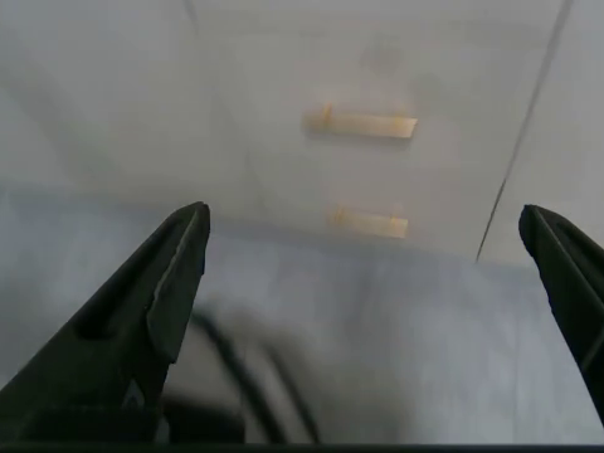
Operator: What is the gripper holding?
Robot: Nothing, it's empty.
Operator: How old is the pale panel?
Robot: Can't tell from the photo.
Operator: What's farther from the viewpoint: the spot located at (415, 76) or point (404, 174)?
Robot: point (404, 174)
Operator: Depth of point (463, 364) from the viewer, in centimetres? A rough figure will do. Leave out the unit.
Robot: 71
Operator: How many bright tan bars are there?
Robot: There are two tan bars.
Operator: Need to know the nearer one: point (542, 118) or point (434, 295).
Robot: point (542, 118)
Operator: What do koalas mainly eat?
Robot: Eucalyptus leaves.
